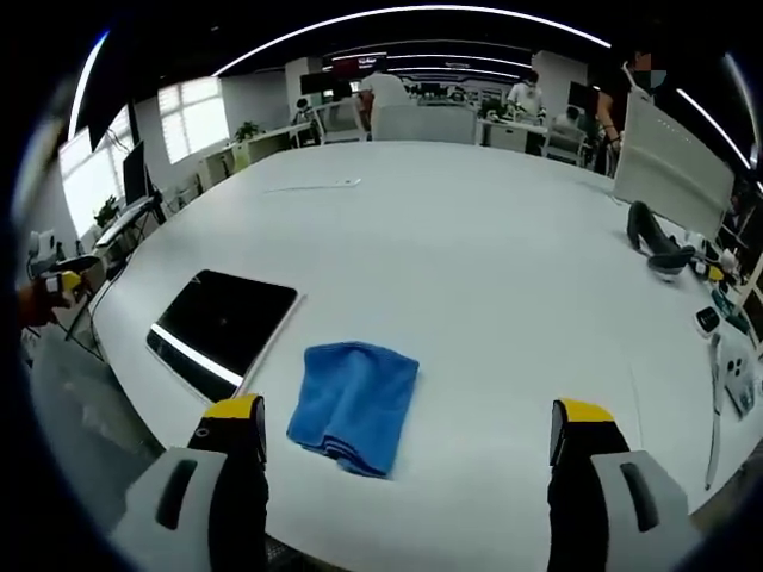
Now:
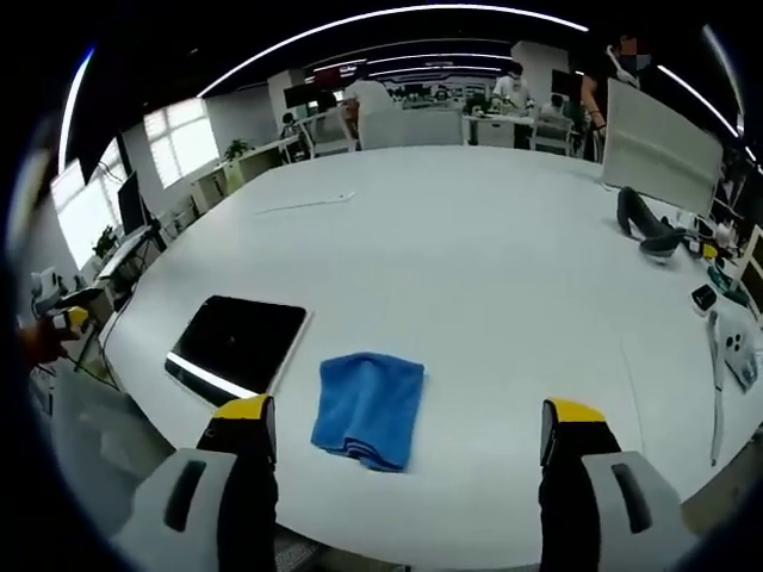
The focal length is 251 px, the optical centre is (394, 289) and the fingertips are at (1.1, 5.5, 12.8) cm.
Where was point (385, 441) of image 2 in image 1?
[369, 442]
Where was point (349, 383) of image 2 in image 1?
[336, 373]
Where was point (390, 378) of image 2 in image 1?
[381, 371]
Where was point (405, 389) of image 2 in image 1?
[397, 385]
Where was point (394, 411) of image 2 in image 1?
[381, 409]
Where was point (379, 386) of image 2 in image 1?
[368, 379]
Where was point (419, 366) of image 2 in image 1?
[413, 361]
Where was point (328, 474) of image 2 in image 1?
[302, 474]
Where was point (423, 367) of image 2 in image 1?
[418, 363]
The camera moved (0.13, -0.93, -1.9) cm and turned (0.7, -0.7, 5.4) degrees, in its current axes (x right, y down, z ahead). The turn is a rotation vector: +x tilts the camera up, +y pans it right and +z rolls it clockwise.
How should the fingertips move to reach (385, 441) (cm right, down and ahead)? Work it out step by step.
In image 1: (369, 442)
Lens distortion: too large to triangulate
Depth ≈ 15.9 cm
Right of the camera ≈ -0.6 cm
Down from the camera ≈ 11.1 cm
From the fingertips = (right, down, depth) - fingertips = (-0.6, 11.1, 15.9) - (1.1, 5.5, 12.8) = (-1.7, 5.6, 3.1) cm
Would the fingertips close on that exact spot? no
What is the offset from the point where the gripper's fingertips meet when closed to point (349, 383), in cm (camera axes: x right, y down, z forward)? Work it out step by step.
In image 1: (336, 373)
Lens distortion: small
Without the rotation = (336, 373) rotated by (-0.7, 0.7, -5.4) degrees = (347, 381)
Parallax in x = 347 - 349 = -2 px, too small to triangulate
Depth ≈ 20.5 cm
Right of the camera ≈ -3.9 cm
Down from the camera ≈ 8.1 cm
From the fingertips = (right, down, depth) - fingertips = (-3.9, 8.1, 20.5) - (1.1, 5.5, 12.8) = (-5.0, 2.6, 7.7) cm
Would the fingertips close on that exact spot? no
